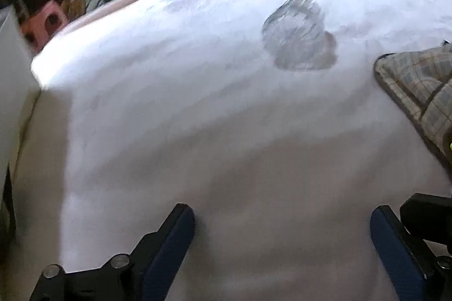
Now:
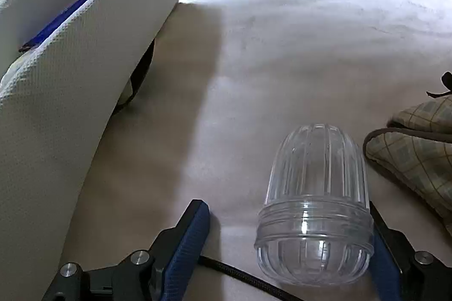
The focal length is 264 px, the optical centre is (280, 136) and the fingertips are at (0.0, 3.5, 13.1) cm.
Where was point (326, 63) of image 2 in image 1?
[175, 140]
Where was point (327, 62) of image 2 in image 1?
[176, 137]
